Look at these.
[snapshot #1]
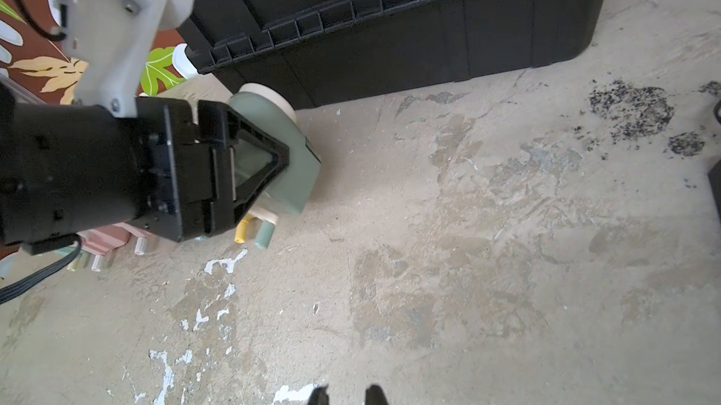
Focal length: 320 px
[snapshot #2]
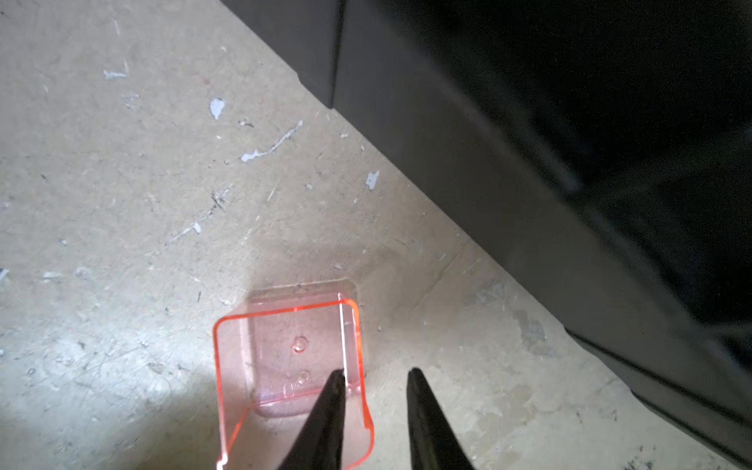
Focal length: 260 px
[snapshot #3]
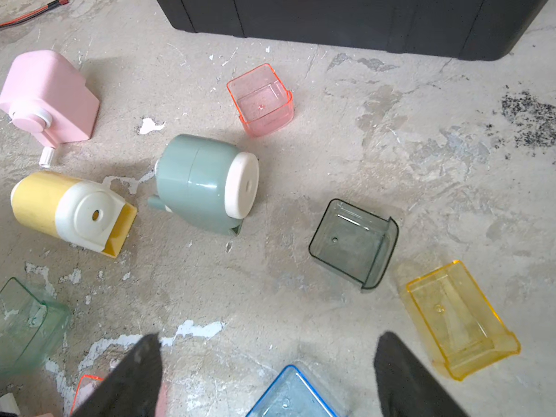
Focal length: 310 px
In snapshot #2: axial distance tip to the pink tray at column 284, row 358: 2.4cm.
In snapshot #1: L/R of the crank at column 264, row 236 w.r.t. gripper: Left.
